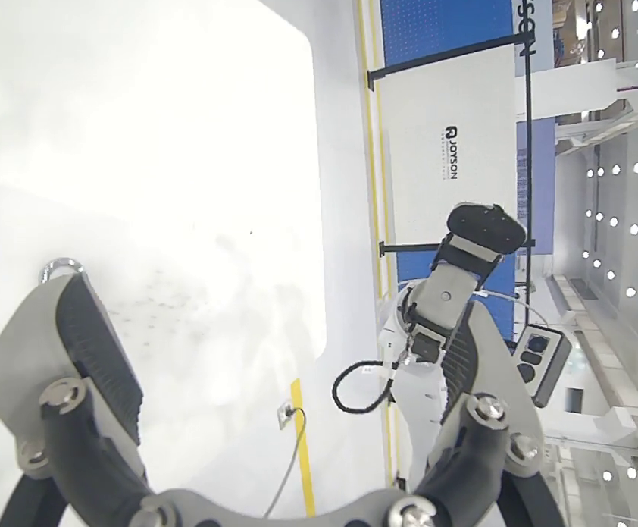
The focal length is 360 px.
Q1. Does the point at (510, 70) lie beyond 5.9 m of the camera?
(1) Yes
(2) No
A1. 2

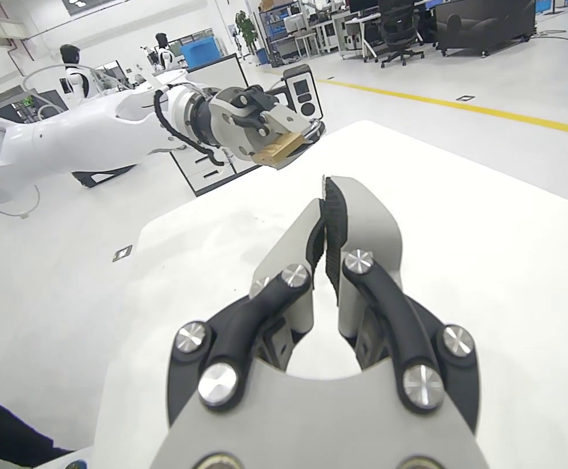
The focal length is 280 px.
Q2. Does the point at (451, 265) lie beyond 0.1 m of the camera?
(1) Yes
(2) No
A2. 1

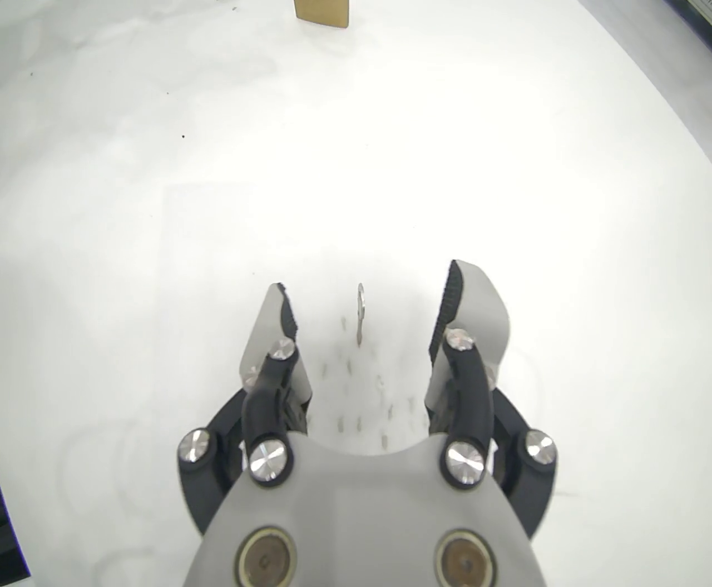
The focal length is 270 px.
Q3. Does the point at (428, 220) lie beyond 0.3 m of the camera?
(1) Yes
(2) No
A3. 2

